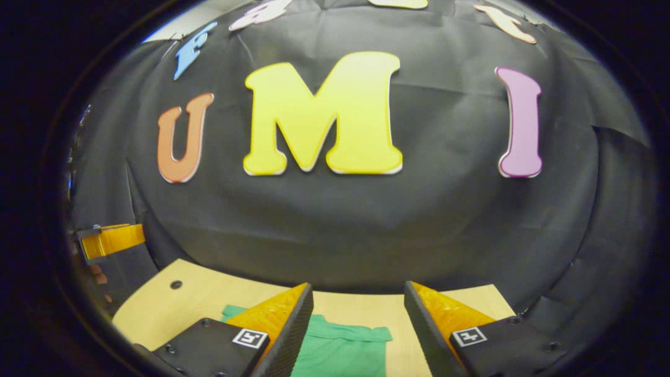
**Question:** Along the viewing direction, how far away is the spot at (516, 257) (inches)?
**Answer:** 13.6 inches.

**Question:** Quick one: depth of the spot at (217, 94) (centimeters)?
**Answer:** 41.0 centimeters.

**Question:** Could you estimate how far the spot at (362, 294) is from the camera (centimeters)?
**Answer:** 46.5 centimeters.

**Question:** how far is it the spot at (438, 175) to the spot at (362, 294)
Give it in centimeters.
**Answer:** 39.5 centimeters.

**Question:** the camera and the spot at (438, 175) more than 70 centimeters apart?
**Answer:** No.

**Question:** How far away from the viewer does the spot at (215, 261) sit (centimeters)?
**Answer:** 52.0 centimeters.

